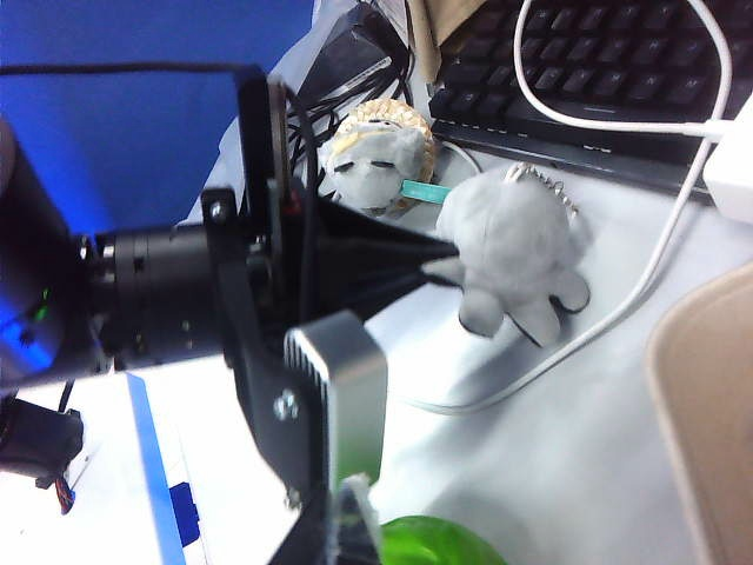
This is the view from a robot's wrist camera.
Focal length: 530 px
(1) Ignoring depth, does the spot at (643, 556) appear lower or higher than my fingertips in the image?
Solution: Lower
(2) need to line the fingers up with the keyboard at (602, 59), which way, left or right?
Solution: Right
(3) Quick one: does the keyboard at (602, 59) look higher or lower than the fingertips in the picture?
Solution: Higher
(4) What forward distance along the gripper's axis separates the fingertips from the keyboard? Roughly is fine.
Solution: 0.23m
